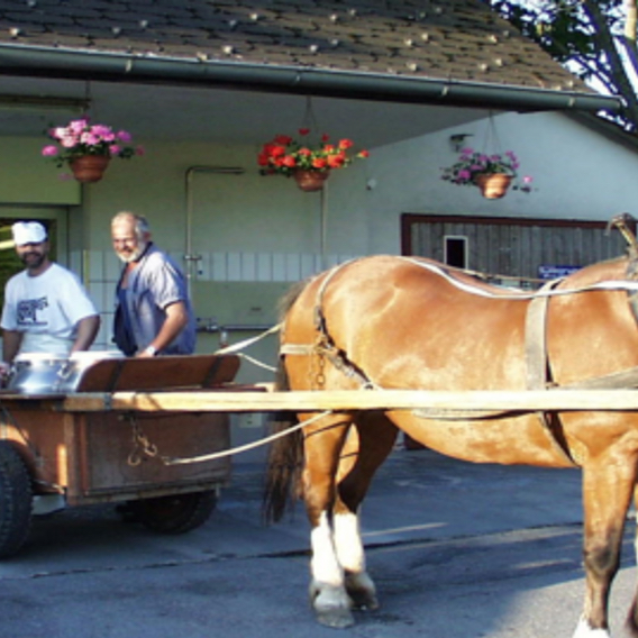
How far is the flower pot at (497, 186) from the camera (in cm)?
1130.1
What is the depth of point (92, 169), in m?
9.22
